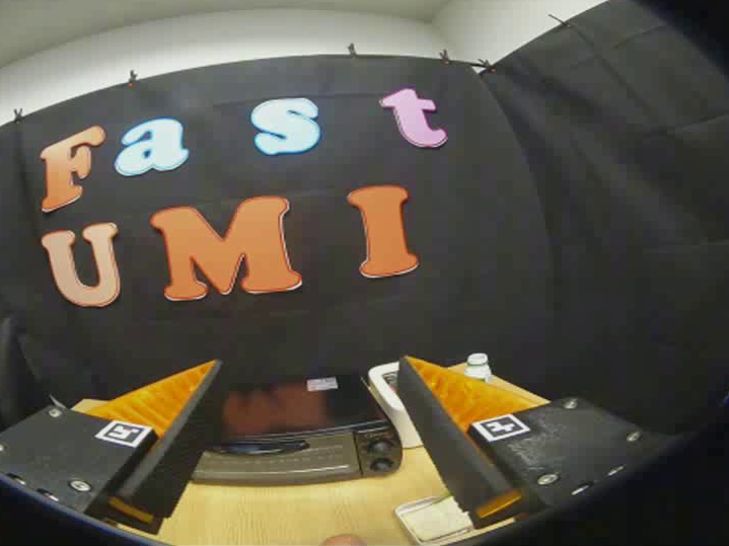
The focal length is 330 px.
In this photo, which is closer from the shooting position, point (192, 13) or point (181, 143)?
point (181, 143)

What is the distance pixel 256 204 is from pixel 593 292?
3.314ft

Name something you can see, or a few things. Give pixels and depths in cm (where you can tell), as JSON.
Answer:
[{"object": "pale wooden counter", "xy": [303, 511]}, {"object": "small white rectangular tray", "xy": [435, 520]}, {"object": "white cap", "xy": [478, 367], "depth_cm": 56.7}, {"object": "white appliance", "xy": [392, 399]}]

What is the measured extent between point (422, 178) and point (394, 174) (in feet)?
0.26

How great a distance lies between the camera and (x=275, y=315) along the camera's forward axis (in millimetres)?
776

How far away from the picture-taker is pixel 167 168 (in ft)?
2.27

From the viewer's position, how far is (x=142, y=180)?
680 mm

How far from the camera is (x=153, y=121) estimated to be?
0.67 metres

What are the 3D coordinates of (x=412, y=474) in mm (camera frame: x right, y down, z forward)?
(90, 363, 427)

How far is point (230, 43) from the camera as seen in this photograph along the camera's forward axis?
1.00 meters

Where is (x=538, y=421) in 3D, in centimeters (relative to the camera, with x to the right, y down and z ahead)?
(5.4, 5.1, 7.9)

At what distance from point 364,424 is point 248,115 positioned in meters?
0.83

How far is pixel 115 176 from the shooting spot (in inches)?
25.93

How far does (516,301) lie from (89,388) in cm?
131.0

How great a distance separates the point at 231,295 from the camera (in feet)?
2.46

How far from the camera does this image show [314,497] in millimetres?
388

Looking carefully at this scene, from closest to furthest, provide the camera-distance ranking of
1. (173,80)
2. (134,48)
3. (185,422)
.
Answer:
(185,422), (173,80), (134,48)

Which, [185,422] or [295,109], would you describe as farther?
[295,109]
